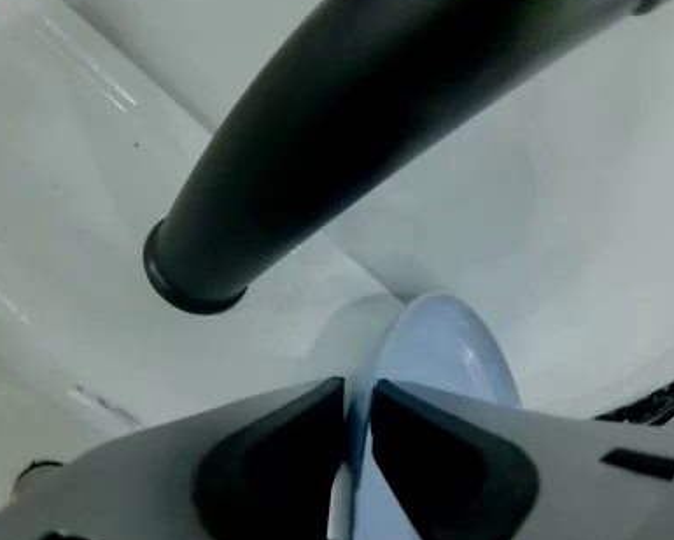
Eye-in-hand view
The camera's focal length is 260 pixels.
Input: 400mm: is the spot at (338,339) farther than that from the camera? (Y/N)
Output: N
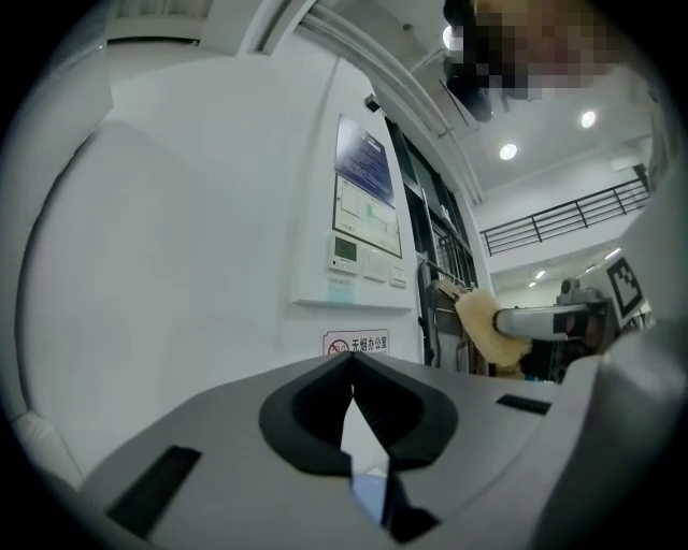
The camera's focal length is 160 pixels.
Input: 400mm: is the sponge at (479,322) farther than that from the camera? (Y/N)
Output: N
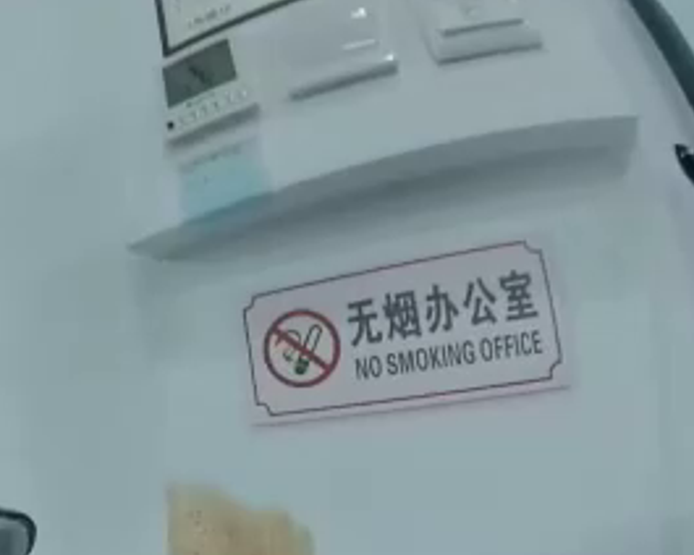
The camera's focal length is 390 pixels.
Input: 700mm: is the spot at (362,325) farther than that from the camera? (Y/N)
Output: N
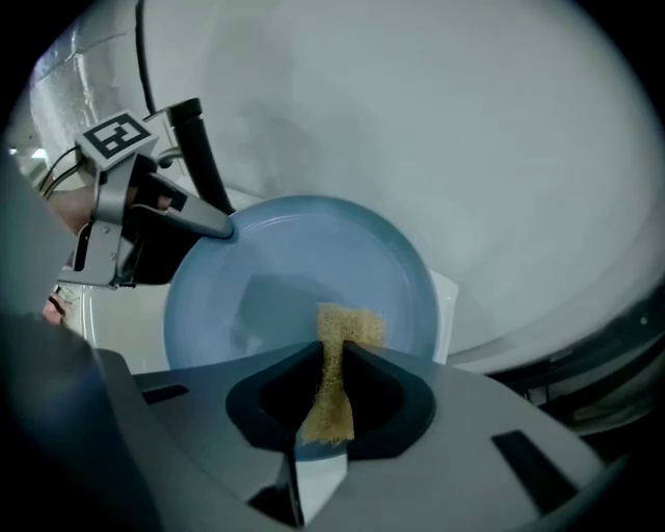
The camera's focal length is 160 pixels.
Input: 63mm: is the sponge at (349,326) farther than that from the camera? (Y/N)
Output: Y
